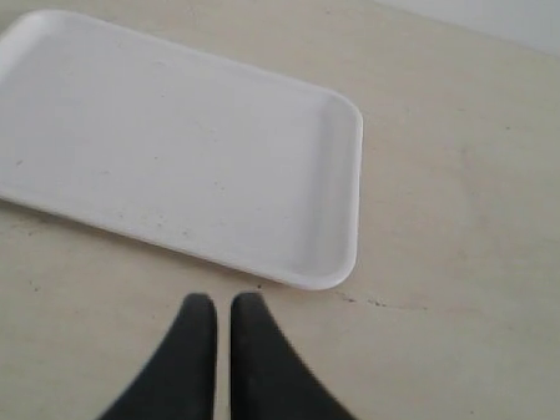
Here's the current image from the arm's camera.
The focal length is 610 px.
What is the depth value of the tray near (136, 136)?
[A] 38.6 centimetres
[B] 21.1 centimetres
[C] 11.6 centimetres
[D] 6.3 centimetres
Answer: [A]
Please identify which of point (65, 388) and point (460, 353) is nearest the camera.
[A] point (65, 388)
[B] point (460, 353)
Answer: [A]
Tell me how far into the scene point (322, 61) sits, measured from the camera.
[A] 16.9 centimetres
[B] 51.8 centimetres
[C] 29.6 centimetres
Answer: [B]
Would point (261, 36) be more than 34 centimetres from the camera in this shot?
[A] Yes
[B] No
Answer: [A]
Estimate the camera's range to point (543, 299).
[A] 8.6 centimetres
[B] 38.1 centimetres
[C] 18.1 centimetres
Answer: [B]
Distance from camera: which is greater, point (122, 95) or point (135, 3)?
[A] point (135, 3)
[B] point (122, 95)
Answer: [A]
